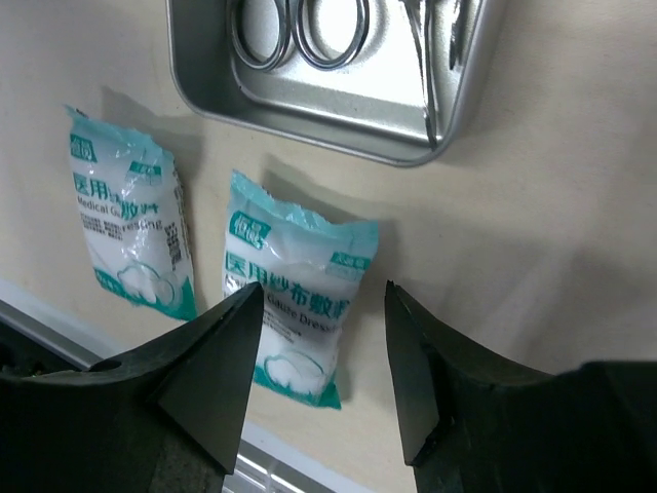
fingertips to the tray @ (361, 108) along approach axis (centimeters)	3.2
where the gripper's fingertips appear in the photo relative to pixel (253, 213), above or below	below
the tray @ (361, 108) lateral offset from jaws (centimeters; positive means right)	1.3
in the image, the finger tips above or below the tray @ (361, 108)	below
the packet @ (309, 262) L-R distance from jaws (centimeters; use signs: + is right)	-0.4
